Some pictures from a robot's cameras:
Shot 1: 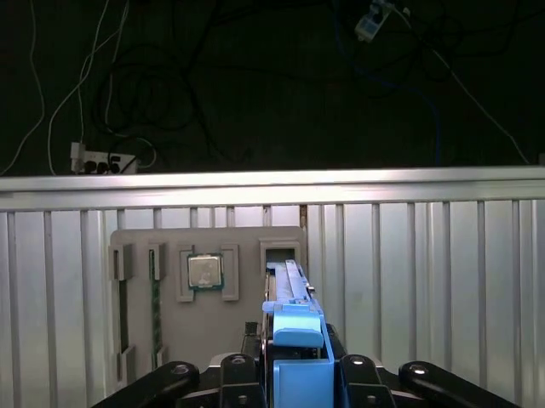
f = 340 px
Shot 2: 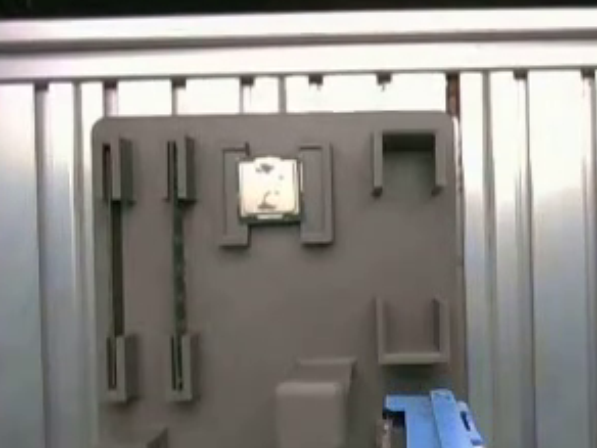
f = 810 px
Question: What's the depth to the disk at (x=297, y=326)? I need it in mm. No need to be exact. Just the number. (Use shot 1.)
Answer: 124

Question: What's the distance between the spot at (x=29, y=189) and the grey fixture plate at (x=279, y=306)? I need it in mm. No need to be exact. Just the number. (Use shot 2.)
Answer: 162

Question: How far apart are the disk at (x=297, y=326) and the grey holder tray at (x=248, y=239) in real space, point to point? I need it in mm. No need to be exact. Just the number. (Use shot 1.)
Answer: 240

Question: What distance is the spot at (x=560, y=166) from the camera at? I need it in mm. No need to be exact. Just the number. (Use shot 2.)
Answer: 464

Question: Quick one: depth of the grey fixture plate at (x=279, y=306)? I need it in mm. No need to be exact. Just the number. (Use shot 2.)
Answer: 466

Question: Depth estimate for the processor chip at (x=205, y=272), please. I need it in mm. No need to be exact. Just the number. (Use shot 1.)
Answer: 349

